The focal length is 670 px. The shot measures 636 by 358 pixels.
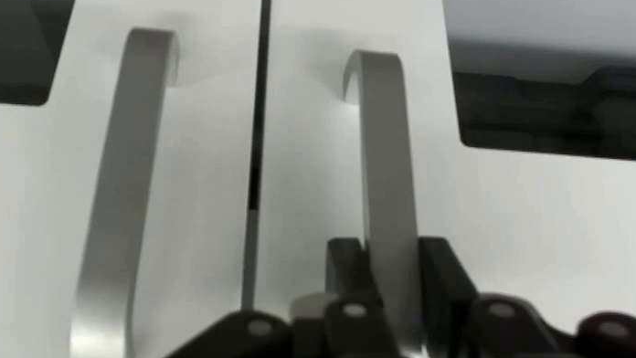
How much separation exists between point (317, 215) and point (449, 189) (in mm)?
42

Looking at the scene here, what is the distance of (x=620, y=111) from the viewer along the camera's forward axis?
1.507 feet

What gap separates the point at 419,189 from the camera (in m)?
0.206

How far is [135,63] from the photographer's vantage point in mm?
189

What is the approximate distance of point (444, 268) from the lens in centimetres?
15.0

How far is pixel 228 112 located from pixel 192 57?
25mm

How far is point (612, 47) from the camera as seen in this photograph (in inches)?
18.29

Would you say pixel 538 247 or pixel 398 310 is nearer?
pixel 398 310

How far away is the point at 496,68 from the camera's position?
0.480 m

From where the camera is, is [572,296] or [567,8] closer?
[572,296]

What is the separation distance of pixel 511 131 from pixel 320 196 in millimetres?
294

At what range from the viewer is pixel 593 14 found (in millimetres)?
443

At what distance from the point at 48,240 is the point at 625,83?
39.4 cm

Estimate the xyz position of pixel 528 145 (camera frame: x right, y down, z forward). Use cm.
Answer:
(13.9, -2.2, 46.0)

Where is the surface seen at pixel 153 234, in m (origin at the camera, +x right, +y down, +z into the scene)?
(-0.046, 0.015, 0.184)

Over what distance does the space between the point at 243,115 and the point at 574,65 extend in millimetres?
338

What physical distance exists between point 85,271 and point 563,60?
15.93 inches

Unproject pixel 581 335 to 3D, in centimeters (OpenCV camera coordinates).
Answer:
(4.7, 2.9, 12.4)

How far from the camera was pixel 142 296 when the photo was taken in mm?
173

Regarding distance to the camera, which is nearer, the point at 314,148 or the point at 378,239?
the point at 378,239

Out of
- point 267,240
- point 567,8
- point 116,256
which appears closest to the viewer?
point 116,256

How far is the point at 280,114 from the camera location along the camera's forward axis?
0.217 m

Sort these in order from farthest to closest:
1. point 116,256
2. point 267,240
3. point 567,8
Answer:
point 567,8 > point 267,240 > point 116,256
